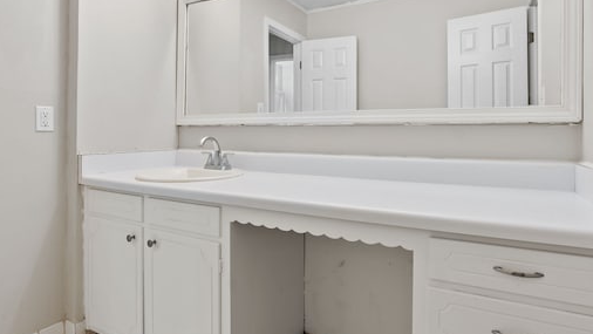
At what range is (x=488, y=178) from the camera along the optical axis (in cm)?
120

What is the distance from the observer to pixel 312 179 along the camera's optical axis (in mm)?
1418

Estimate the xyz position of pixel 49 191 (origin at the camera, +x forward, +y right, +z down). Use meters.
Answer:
(1.55, -1.07, 0.10)

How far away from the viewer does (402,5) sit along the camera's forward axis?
138 centimetres

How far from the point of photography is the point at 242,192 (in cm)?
112

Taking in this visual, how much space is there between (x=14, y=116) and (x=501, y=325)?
1.79 m

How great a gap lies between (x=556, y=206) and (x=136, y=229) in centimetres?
138

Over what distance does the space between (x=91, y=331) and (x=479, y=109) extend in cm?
189

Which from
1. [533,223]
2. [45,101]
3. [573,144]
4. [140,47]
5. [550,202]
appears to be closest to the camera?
[533,223]

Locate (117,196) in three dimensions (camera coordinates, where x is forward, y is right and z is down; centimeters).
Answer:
(143, -72, 12)

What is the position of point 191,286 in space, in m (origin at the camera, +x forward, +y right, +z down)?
(1.22, -0.36, 0.41)

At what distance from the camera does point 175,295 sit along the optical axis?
1.27 metres

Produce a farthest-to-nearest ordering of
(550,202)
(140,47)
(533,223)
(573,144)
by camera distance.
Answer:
(140,47) > (573,144) > (550,202) > (533,223)

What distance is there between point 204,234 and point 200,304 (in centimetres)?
24

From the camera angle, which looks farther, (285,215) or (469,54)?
(469,54)

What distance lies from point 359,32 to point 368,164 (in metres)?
0.59

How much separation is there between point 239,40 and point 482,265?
1.57 meters

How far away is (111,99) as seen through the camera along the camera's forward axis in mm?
1667

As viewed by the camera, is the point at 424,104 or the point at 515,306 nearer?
the point at 515,306

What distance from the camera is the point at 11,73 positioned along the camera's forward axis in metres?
1.39

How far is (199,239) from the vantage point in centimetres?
119

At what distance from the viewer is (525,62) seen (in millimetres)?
1169

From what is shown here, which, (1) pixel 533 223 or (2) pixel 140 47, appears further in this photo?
(2) pixel 140 47
